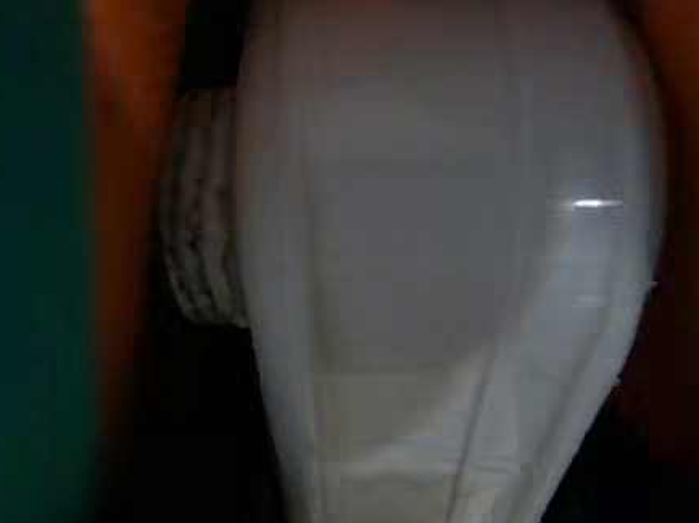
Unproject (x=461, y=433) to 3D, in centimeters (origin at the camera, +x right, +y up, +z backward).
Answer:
(1.0, -1.6, -5.7)

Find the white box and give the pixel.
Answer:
[445, 277]

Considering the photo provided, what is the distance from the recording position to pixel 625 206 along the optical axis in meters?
0.055

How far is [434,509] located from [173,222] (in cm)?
3.8

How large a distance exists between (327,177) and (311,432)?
0.077ft

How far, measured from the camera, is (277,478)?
6.3 centimetres

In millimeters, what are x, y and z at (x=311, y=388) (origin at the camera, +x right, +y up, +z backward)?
(-3, -11, -56)

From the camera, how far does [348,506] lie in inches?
2.48

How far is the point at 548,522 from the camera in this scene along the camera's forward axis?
0.201 feet

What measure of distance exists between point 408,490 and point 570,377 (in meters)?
0.019

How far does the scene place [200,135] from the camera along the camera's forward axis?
5.7 centimetres

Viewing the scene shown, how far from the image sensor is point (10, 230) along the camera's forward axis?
0.168 feet

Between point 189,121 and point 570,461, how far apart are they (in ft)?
0.155

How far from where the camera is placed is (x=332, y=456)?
5.9 cm

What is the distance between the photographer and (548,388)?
56 millimetres
